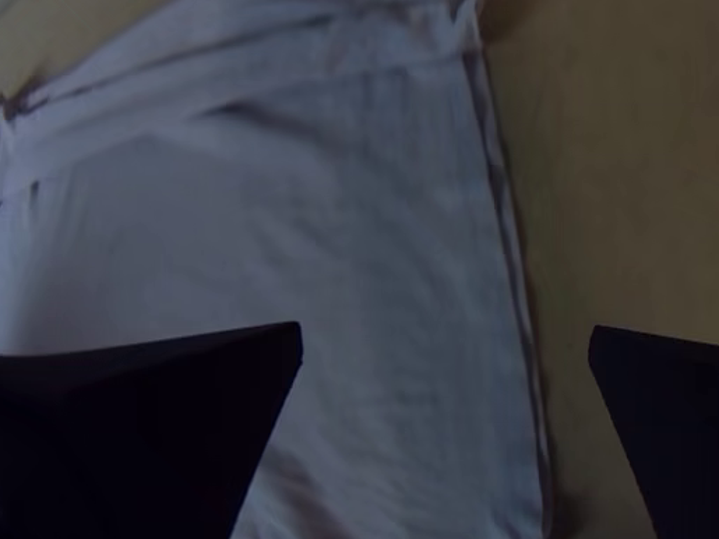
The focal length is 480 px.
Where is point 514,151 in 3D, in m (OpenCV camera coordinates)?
(0.076, -0.058, 0.224)

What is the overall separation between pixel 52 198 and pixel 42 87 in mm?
127

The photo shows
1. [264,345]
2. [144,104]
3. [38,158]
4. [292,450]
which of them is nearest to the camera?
[264,345]

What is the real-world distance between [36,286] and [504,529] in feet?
1.306

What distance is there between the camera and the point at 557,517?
209mm

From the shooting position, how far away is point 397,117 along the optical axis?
245 mm

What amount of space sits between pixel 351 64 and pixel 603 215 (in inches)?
6.34

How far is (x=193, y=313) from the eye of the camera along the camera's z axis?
0.938 ft

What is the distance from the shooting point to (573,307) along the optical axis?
21.2cm

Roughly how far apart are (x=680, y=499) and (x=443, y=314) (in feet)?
0.560

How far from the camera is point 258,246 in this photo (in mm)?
271

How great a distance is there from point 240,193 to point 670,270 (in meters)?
0.238

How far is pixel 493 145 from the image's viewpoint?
22.8 cm

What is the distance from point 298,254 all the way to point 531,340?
0.130 meters

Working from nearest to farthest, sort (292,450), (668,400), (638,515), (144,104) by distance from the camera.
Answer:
(668,400) → (638,515) → (292,450) → (144,104)

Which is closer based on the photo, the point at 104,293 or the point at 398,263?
the point at 398,263

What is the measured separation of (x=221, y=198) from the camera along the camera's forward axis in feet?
0.924

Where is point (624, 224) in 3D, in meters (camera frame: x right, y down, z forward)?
(0.126, -0.020, 0.204)

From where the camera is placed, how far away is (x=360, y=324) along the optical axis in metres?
0.248

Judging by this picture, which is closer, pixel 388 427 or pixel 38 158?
pixel 388 427

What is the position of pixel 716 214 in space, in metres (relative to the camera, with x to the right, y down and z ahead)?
(0.173, -0.023, 0.187)

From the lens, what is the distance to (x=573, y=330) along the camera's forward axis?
21.2cm

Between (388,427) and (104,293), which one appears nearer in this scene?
(388,427)
